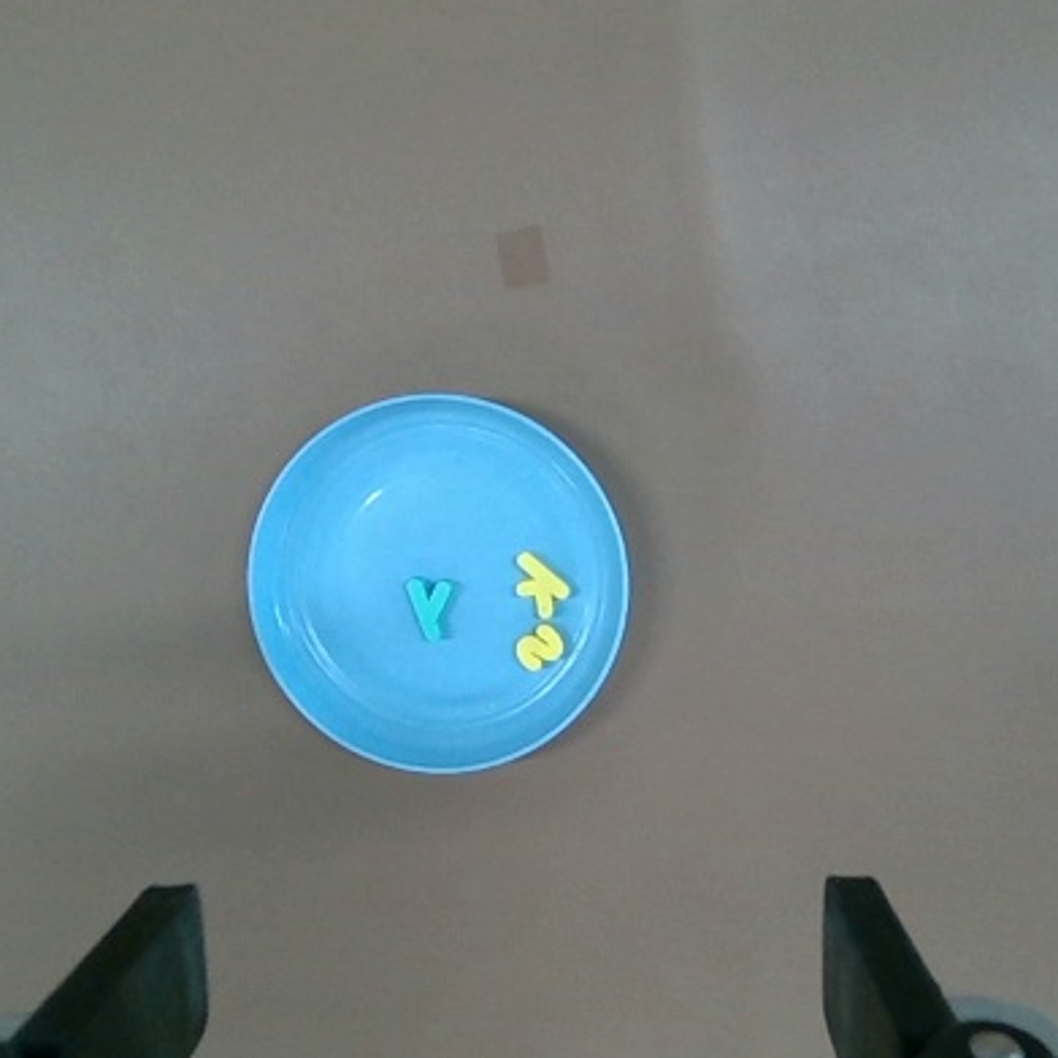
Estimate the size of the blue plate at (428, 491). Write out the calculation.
True span: about 19.7 cm
Opposite edges: (438, 396), (438, 772)
Span in pixels = 772 - 396 = 376 px
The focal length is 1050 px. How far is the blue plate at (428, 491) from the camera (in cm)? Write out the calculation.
Distance from the camera = focal length * true span / span in pixels = 1050 * 19.7 / 376 = 55.0 cm
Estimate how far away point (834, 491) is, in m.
0.551
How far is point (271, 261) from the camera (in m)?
0.553
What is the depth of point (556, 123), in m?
0.541
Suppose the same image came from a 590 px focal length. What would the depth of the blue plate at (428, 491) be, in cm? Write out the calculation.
Distance from the camera = focal length * true span / span in pixels = 590 * 19.7 / 376 = 30.9 cm
